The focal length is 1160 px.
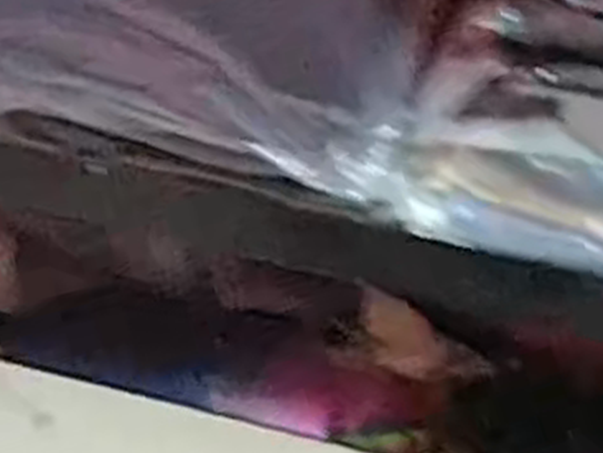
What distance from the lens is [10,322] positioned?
57.41 inches

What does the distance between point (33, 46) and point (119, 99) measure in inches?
2.44

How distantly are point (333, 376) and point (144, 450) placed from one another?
51.3cm

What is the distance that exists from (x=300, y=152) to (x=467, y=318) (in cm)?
71.5

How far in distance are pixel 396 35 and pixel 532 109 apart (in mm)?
101

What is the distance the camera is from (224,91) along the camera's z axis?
621mm

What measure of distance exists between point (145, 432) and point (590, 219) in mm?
363

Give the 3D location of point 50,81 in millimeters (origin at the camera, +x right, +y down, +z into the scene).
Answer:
(-140, -81, 644)

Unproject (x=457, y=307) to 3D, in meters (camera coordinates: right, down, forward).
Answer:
(0.173, 0.089, 1.288)

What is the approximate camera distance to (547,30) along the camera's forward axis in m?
0.594

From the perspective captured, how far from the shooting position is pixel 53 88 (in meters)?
0.643

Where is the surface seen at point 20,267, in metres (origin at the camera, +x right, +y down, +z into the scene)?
(-0.348, 0.050, 1.452)

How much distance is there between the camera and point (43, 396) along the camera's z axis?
852 mm

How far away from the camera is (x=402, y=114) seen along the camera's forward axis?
655 mm

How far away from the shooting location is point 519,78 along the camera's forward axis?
0.626 m

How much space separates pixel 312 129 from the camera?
2.008 ft

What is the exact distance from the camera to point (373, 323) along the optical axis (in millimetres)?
1306
